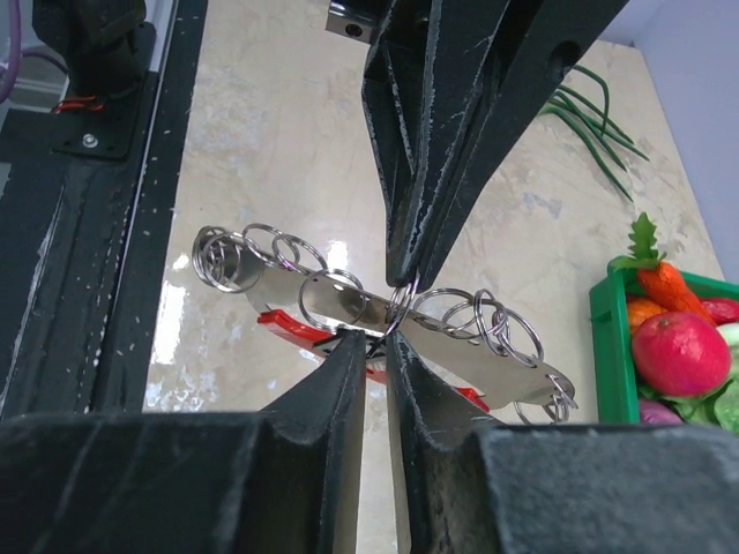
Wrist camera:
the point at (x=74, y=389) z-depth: 378 millimeters
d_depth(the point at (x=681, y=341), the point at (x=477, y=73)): 292 millimeters
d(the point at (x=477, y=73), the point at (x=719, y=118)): 720 millimeters
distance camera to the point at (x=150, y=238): 449 millimeters
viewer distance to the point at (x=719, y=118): 638 millimeters
